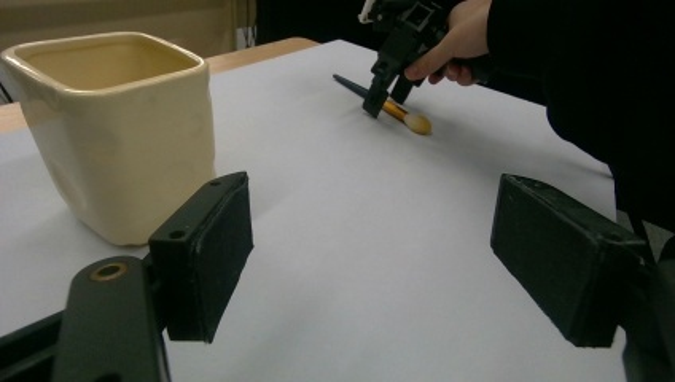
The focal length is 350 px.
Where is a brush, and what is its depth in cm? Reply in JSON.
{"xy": [416, 121], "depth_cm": 41.7}
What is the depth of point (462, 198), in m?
0.33
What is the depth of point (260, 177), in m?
0.31
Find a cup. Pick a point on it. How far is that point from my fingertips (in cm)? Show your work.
Where the fingertips would meet: pixel (368, 197), depth ≈ 11.2 cm
Cup: pixel (128, 69), depth ≈ 23.8 cm
Forward = object depth - fingertip depth = 23.8 - 11.2 = 12.6 cm
Right of the fingertips ≈ -15.5 cm
Down from the fingertips ≈ -8.7 cm
Total distance = √(forward² + right² + down²) = √(12.6² + (-15.5)² + (-8.7)²) = 21.8 cm
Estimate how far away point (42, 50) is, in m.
0.20
